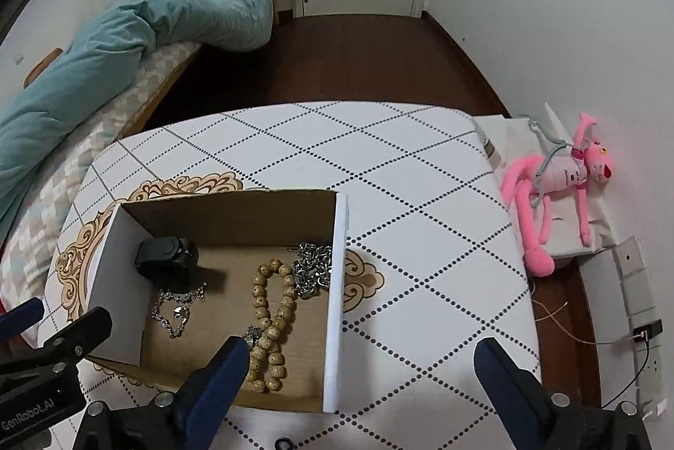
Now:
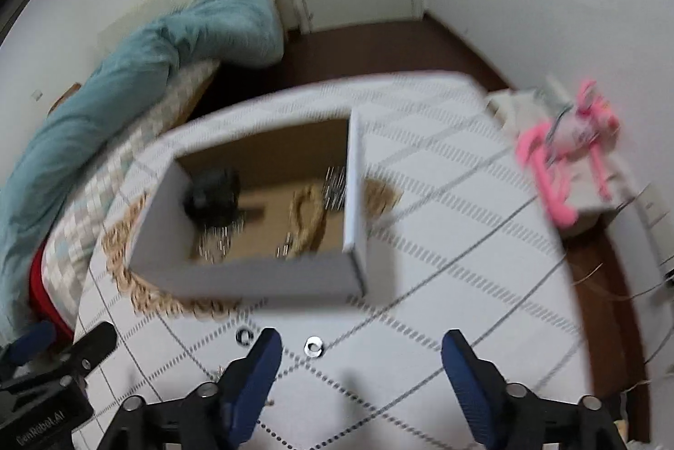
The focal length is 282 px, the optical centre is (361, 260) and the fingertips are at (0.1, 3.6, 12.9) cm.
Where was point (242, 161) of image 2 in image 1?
[203, 220]
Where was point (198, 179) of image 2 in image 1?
[151, 242]
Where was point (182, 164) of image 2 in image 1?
[132, 213]
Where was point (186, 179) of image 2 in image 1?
[138, 229]
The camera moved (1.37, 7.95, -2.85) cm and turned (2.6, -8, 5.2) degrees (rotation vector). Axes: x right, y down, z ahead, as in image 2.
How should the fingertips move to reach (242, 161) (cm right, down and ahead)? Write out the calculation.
Match in image 1: (203, 220)
Lens distortion: too large to triangulate
Estimated depth ≈ 22.9 cm
Right of the camera ≈ -10.9 cm
Down from the camera ≈ -8.9 cm
From the fingertips = (right, down, depth) − fingertips = (-10.9, -8.9, 22.9) − (0.1, 3.6, 12.9) = (-11.0, -12.5, 10.0) cm
Is that point where the fingertips would close? no
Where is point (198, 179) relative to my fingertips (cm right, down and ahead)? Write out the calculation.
Match in image 1: (151, 242)
Lens distortion: too large to triangulate
Estimated depth ≈ 21.2 cm
Right of the camera ≈ -14.4 cm
Down from the camera ≈ -7.1 cm
From the fingertips = (right, down, depth) − fingertips = (-14.4, -7.1, 21.2) − (0.1, 3.6, 12.9) = (-14.5, -10.7, 8.3) cm
Is that point where the fingertips would close? no
